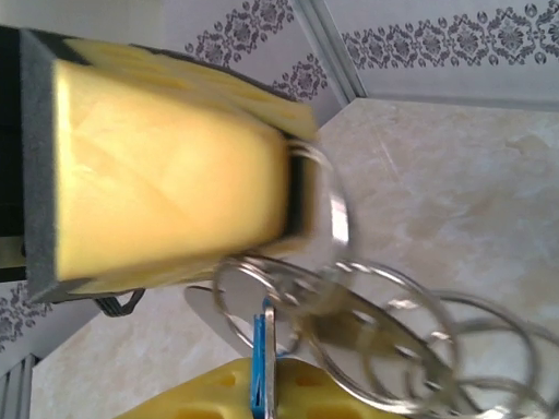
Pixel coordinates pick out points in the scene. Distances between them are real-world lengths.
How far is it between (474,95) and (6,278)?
630 mm

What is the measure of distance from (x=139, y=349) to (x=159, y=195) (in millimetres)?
539

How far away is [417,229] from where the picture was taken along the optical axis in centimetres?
44.9

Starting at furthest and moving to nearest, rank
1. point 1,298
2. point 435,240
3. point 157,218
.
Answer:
1. point 1,298
2. point 435,240
3. point 157,218

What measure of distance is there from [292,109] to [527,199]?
394 millimetres

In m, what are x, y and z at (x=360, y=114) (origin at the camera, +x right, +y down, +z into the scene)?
(0.135, -0.159, 0.726)

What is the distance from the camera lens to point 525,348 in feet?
0.993

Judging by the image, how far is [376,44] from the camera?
0.701 meters

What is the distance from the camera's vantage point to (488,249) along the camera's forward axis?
384 mm

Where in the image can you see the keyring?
[339,212]

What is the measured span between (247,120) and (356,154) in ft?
1.925

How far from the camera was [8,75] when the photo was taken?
99 millimetres

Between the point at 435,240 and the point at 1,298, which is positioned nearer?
the point at 435,240

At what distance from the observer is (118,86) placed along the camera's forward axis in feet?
0.202

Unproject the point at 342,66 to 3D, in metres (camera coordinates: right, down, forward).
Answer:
(0.114, -0.261, 0.793)

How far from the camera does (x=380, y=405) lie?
0.234 ft

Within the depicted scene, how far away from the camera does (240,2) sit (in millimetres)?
702

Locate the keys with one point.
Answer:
(260,354)

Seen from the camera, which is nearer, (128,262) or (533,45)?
(128,262)
